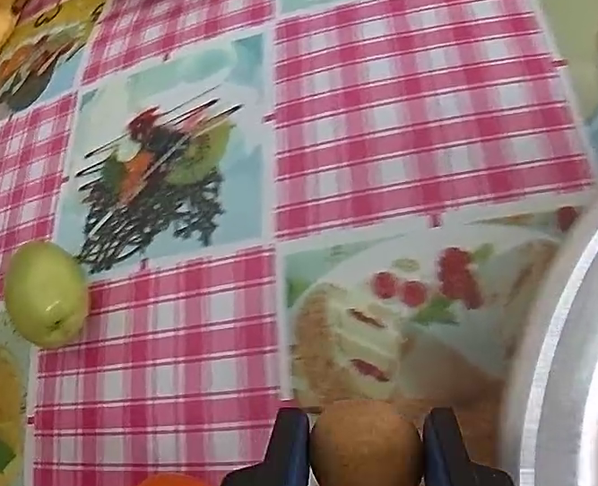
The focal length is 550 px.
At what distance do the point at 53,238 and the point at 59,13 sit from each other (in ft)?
0.686

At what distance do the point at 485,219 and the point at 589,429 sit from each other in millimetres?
82

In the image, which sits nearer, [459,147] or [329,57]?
[459,147]

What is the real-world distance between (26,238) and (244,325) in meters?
0.145

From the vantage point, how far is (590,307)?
0.144m

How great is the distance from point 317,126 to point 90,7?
23.3 centimetres

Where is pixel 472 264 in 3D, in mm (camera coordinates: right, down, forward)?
(59, 7, 183)

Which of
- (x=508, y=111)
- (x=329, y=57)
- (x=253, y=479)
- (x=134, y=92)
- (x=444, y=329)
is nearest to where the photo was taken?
(x=253, y=479)

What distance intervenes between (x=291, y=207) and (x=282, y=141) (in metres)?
0.034

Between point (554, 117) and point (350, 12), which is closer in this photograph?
point (554, 117)

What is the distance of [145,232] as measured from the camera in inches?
9.41

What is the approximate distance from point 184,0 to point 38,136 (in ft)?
0.385

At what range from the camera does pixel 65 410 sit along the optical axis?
0.217 meters

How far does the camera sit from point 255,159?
234 mm

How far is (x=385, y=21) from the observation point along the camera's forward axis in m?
0.242

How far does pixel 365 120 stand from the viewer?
8.77 inches

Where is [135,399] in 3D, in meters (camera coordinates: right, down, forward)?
(-0.066, 0.061, 0.207)

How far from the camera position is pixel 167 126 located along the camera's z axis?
0.857ft

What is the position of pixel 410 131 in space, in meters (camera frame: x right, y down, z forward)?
(0.044, -0.045, 0.214)

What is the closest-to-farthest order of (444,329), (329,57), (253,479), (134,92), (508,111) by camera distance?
1. (253,479)
2. (444,329)
3. (508,111)
4. (329,57)
5. (134,92)

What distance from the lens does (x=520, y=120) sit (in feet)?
0.655

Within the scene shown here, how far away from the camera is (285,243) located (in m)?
0.211

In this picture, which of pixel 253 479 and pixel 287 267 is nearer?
pixel 253 479
